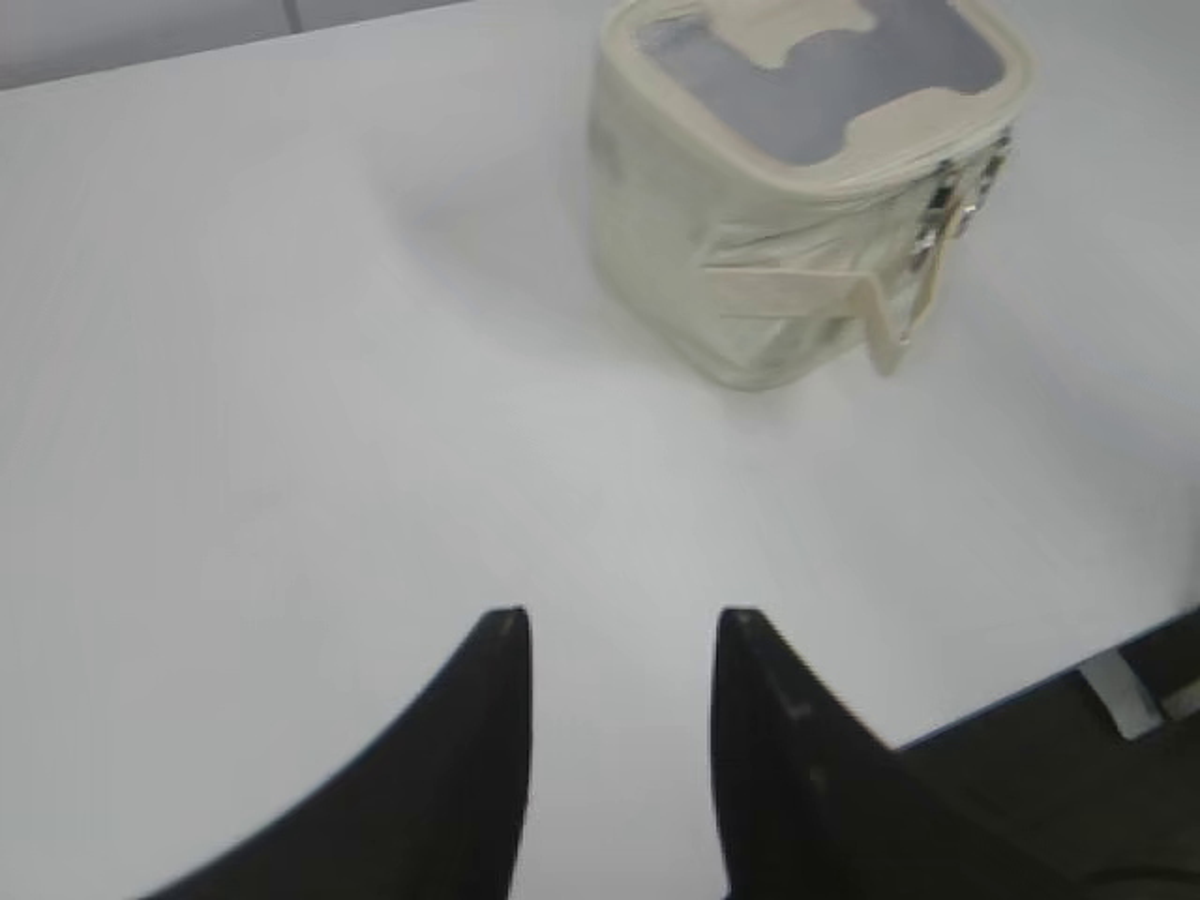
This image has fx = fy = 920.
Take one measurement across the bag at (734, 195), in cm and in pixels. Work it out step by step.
Real size ≈ 17.8 cm
Edges: (593, 195), (985, 195)
Size in the image = 985 − 593 = 392 px
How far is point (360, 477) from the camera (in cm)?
42.5
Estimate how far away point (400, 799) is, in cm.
7.5
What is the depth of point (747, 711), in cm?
9.5
